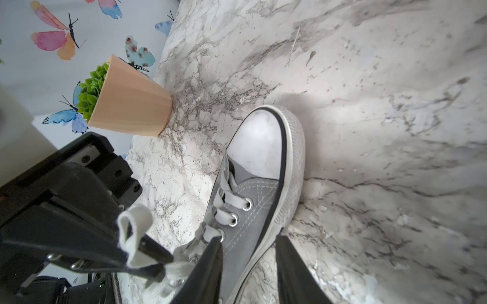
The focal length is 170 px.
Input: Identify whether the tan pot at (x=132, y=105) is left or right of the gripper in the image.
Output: left
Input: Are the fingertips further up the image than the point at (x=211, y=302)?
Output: yes
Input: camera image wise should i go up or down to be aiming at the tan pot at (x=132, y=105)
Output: up
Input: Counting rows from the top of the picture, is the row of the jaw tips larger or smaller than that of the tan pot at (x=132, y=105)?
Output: larger
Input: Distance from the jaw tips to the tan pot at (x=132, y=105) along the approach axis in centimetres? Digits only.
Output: 25.7
